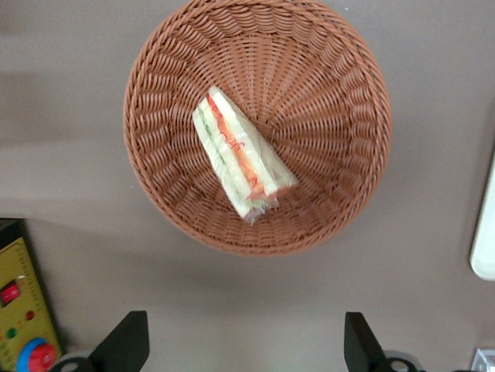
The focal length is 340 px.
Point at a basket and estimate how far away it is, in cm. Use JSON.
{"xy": [341, 66], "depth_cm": 35.7}
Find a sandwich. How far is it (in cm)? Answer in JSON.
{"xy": [241, 154], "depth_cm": 33.0}
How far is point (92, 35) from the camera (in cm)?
38.2
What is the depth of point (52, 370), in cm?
10.3
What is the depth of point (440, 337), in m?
0.535
